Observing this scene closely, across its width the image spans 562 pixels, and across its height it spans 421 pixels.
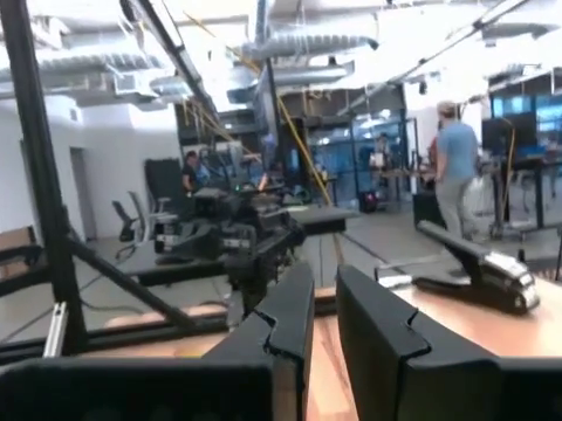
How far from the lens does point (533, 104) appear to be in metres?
4.634

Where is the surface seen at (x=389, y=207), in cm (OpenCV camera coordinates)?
(152.1, -3.9, 528.1)

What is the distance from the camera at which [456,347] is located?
6.0 cm

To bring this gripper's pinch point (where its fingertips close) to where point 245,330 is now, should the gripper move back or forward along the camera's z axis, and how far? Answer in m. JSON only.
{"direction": "back", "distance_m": 0.041}

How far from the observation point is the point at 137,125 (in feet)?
17.437

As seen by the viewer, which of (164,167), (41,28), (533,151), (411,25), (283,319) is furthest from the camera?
(164,167)

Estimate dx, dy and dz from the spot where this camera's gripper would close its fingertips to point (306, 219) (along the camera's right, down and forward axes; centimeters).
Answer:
(6.8, 1.0, 110.7)

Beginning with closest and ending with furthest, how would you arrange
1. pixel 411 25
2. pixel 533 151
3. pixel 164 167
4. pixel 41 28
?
pixel 533 151 < pixel 41 28 < pixel 411 25 < pixel 164 167

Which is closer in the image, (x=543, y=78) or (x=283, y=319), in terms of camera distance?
(x=283, y=319)

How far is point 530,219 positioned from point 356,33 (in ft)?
9.353

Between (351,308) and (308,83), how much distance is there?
5435 mm

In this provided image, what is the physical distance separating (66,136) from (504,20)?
224.84 inches

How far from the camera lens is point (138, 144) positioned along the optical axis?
532.4cm

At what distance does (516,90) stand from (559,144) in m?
0.840

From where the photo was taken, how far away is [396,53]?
502.8 centimetres

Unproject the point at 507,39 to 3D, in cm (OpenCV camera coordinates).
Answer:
(282.7, -213.7, 461.4)

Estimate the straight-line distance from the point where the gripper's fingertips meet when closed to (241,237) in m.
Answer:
0.529

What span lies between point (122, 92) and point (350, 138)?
10.500ft

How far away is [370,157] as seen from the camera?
525.5cm

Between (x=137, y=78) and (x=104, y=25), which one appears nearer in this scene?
(x=104, y=25)

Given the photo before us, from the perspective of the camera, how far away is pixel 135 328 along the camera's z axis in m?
0.791

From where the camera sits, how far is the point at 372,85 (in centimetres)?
515.9

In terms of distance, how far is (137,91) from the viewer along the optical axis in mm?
5216

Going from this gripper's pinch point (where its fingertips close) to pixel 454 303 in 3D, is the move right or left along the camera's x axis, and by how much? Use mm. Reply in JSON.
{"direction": "right", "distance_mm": 173}

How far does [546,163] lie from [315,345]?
3723 mm

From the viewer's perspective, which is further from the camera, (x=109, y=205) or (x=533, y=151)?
(x=109, y=205)

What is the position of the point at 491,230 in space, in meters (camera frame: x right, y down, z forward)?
(2.258, 0.221, 3.988)
